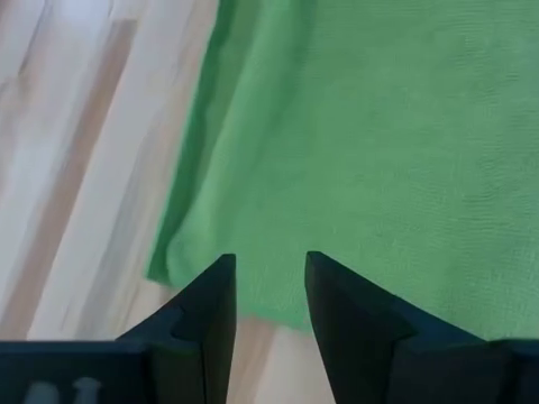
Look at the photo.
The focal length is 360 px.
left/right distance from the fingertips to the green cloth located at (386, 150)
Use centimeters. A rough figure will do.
In the left-right direction, the green cloth located at (386, 150) is displaced from the claw by 7 centimeters right.
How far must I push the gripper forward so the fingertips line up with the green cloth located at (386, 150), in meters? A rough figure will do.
In the pointing direction, the distance still to close between the jaws and the green cloth located at (386, 150) is 0.10 meters.
